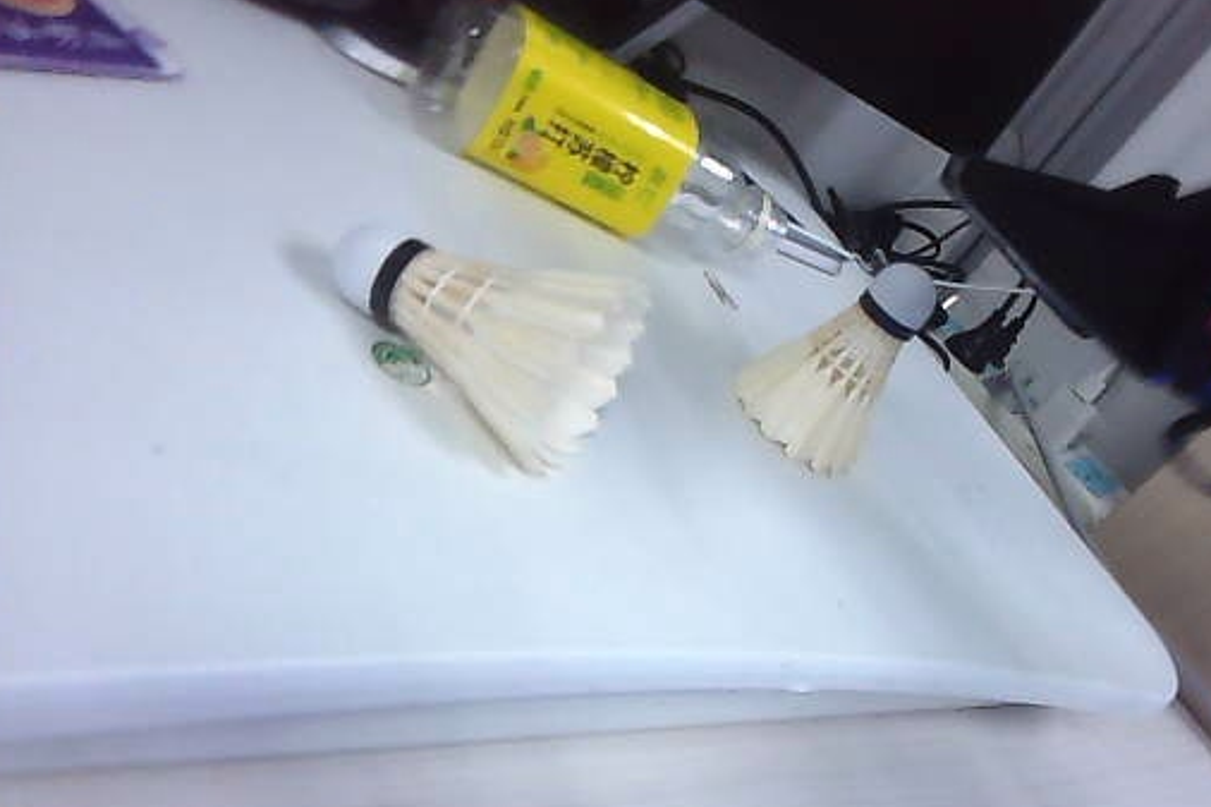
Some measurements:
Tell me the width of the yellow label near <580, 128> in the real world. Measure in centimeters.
The yellow label near <580, 128>: about 8.2 centimeters.
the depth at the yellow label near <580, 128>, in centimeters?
About 44.0 centimeters from the camera.
